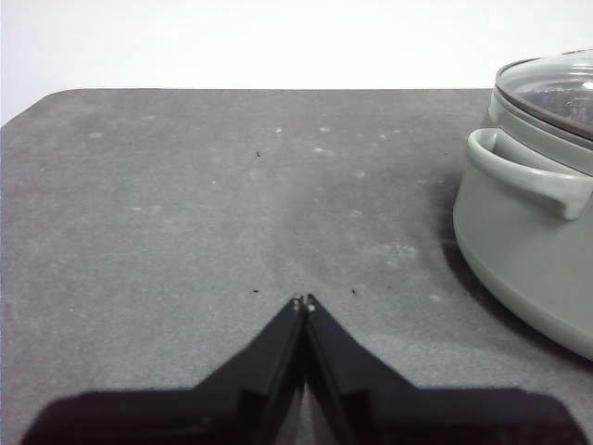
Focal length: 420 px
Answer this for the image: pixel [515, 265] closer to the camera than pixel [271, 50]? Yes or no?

yes

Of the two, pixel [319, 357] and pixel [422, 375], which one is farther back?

Comparing pixel [422, 375] and pixel [319, 357], the more distant object is pixel [422, 375].

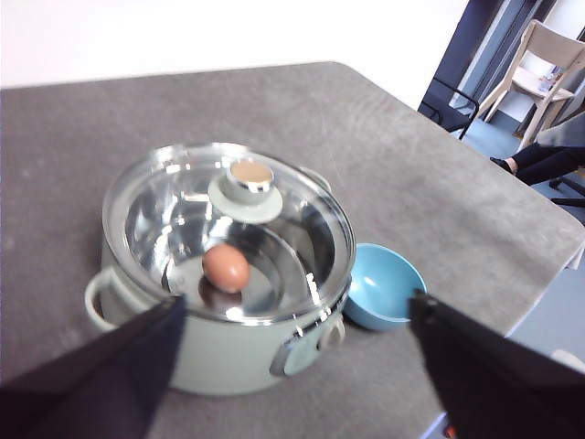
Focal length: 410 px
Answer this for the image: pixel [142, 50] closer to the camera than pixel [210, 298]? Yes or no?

no

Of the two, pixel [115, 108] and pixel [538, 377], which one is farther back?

Comparing pixel [538, 377] and pixel [115, 108], the more distant object is pixel [115, 108].

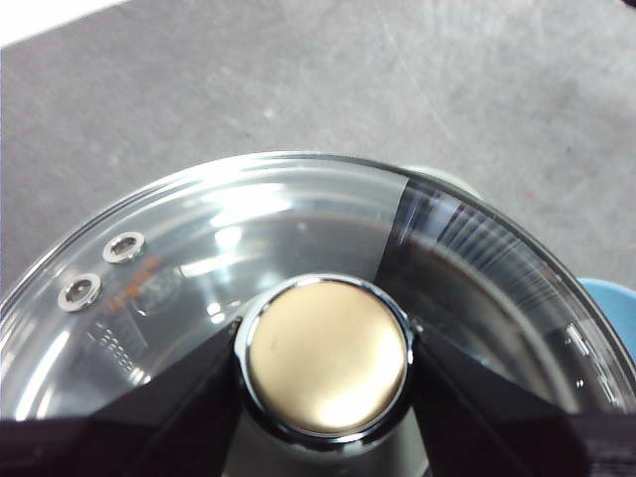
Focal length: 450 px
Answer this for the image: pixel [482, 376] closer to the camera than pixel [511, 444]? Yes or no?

no

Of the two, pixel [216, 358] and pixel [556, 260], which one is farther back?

Comparing pixel [556, 260] and pixel [216, 358], the more distant object is pixel [556, 260].

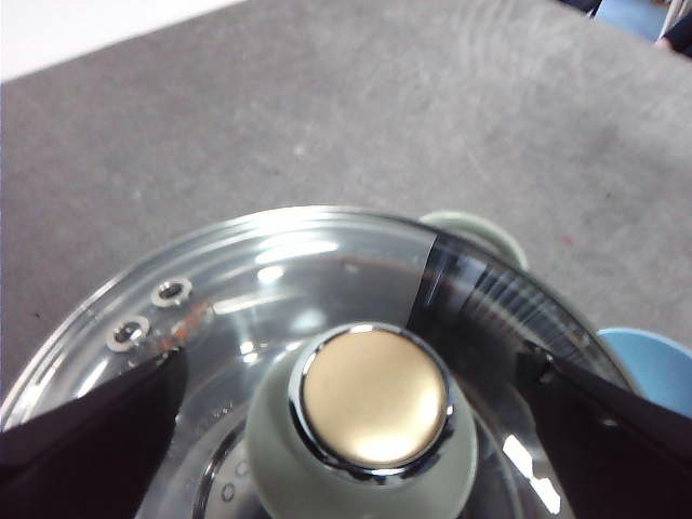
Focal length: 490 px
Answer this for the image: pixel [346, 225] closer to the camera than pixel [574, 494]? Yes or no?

no

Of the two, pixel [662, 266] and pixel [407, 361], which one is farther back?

Comparing pixel [407, 361] and pixel [662, 266], the more distant object is pixel [662, 266].

